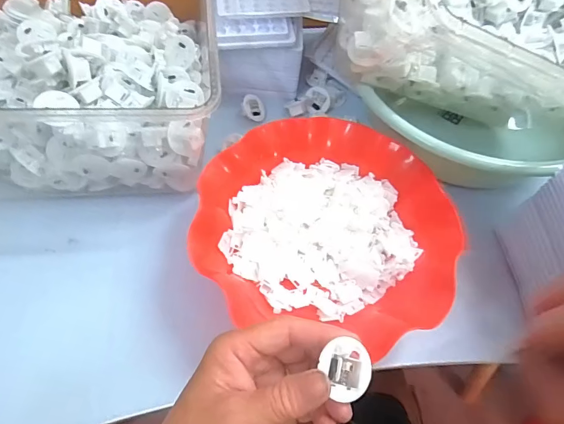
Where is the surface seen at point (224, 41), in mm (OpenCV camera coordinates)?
(-60, -178, 414)

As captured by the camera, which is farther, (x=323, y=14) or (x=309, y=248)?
(x=323, y=14)

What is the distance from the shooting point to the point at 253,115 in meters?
0.468

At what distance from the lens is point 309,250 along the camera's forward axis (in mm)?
377

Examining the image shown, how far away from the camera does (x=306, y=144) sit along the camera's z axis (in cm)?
40.2

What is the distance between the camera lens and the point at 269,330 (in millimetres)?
233

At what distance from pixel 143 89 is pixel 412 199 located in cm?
27.0

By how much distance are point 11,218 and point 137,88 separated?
0.176 meters

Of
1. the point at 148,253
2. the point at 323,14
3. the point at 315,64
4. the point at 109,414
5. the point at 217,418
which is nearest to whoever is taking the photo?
the point at 217,418

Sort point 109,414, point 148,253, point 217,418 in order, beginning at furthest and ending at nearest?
point 148,253, point 109,414, point 217,418

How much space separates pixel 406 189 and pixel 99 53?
310 mm

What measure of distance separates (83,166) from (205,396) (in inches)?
9.35

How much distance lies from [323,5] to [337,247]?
270 mm

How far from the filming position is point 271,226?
374 millimetres

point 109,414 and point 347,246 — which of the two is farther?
point 347,246

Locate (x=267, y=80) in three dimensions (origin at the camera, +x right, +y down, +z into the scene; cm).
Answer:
(-1.7, -15.6, 47.2)

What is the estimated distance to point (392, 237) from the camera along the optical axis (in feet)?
1.236

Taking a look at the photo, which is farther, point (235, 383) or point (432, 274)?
point (432, 274)

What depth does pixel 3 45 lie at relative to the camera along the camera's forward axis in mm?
378

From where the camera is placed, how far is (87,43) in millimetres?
347

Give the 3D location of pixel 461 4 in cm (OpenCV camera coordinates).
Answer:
(17.4, -20.0, 38.4)

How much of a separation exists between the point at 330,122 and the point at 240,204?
0.120 meters

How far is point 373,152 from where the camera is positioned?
0.396 m
